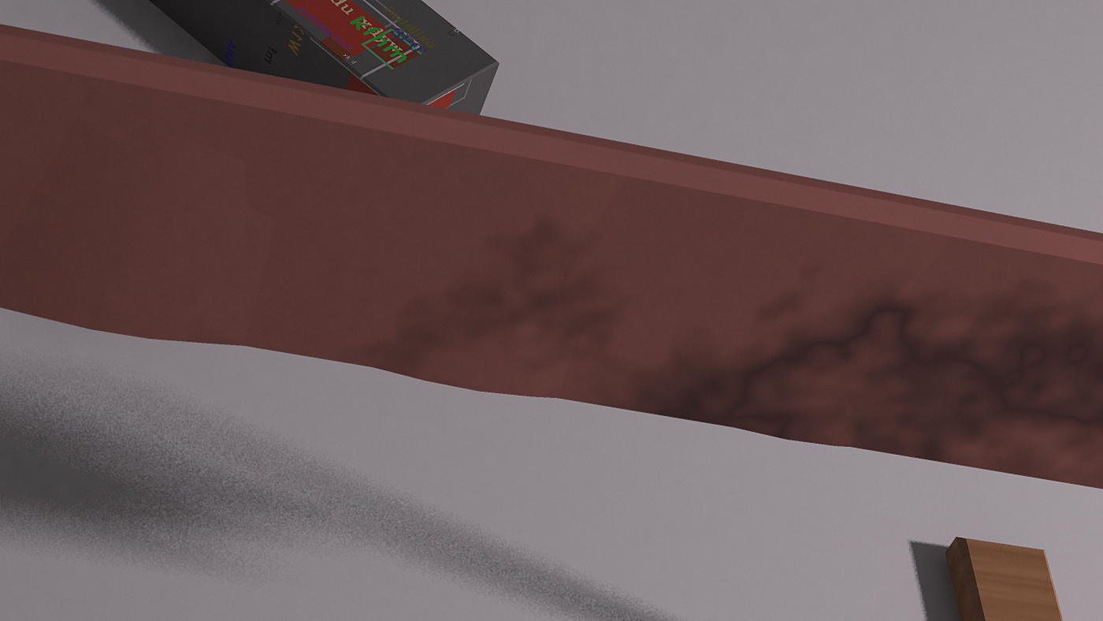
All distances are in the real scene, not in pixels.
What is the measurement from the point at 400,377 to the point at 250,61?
129 millimetres

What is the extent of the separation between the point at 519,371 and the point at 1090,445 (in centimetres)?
13.7

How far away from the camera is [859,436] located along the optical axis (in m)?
0.535

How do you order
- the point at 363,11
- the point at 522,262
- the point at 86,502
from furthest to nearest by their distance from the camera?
the point at 363,11
the point at 86,502
the point at 522,262

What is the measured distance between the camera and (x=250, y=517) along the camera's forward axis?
2.123ft

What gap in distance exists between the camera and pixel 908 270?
50.0 centimetres

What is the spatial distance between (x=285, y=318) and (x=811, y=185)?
0.114m

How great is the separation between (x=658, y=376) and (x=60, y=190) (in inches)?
5.37

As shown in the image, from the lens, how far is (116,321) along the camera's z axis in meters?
0.490

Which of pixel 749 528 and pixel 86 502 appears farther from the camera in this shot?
pixel 749 528

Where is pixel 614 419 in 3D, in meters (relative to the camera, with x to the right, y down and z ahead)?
(0.019, 0.033, 0.716)

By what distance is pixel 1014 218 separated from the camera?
0.504 m

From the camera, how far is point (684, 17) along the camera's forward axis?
867 mm

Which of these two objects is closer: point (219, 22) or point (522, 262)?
point (522, 262)

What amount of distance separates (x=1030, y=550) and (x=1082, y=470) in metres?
0.171

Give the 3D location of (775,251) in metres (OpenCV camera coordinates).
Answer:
(0.047, -0.012, 0.492)

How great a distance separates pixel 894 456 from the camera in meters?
0.742

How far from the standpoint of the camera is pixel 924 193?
0.840 meters

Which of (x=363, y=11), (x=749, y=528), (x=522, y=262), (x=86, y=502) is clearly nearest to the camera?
(x=522, y=262)

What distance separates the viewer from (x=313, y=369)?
692 mm

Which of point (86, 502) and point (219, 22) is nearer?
point (86, 502)

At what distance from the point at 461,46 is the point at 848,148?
0.163m

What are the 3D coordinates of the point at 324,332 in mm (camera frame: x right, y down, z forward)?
(-48, 5, 500)
